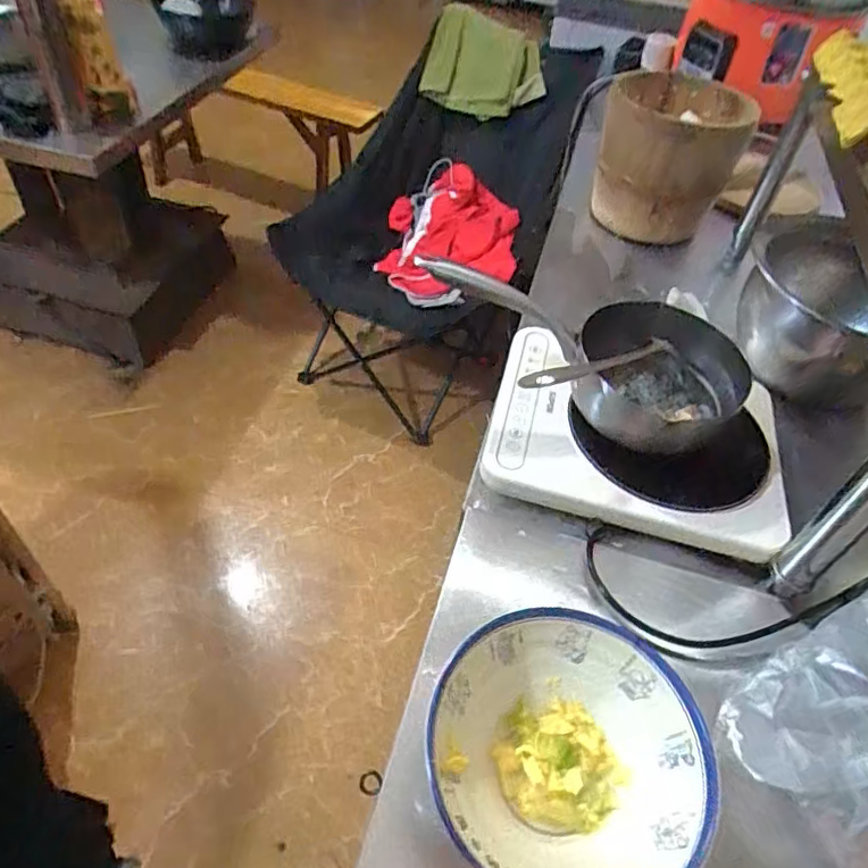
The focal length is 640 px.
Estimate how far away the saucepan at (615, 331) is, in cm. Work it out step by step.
Edges: (415, 259), (751, 385)
Physical size: about 37.8 cm
Apparent size = sqrt((751 - 415)^2 + (385 - 259)^2) = 359 px
Depth = focal length * physical size / apparent size = 640 * 37.8 / 359 = 67.4 cm
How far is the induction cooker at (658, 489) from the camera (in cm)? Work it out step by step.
Edges: (485, 429), (789, 513)
Physical size: about 34.9 cm
Apparent size = sqrt((789 - 485)^2 + (513 - 429)^2) = 315 px
Depth = focal length * physical size / apparent size = 640 * 34.9 / 315 = 70.9 cm
